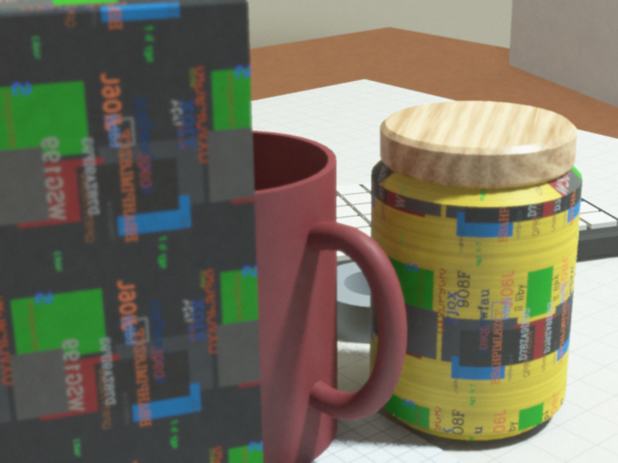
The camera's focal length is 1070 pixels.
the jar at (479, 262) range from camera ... 38.2cm
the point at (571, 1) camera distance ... 495.2cm
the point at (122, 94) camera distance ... 25.6cm
